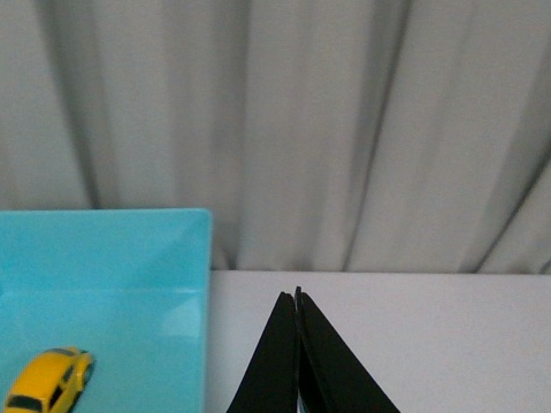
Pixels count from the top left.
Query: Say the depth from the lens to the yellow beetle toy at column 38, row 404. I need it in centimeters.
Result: 33.9 cm
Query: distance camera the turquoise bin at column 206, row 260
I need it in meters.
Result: 0.403 m
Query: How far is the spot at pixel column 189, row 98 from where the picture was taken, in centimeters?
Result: 40.0 cm
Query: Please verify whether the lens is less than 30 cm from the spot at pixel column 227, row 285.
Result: no
